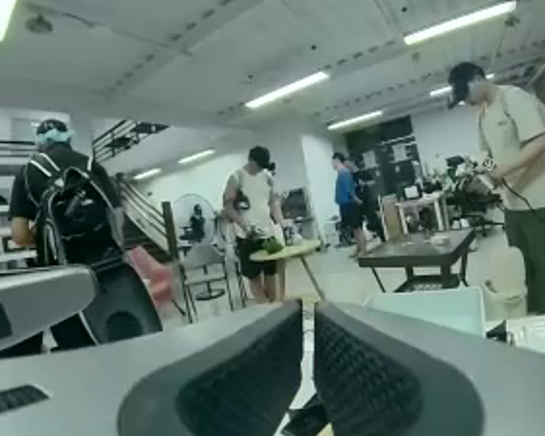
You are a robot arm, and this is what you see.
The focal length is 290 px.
The scene depth at the spot at column 210, row 92 is 14 ft.
As the crow flies, the spot at column 381, row 59 to the spot at column 369, row 16 is 3 ft.
The z-distance from the camera to the spot at column 280, row 18 is 9 ft.
In camera coordinates, the spot at column 132, row 113 has a depth of 13 ft.
The depth of the spot at column 381, row 59 is 12 ft.
Comparing how far the spot at column 346, row 49 and the spot at column 392, row 20 are from the camera, the farther is the spot at column 346, row 49.
A straight line from the spot at column 346, row 49 to the spot at column 132, row 113 would be 11 ft long.
Measured in 3D, the distance from the spot at column 210, row 92 to the spot at column 280, row 18 is 6 ft.
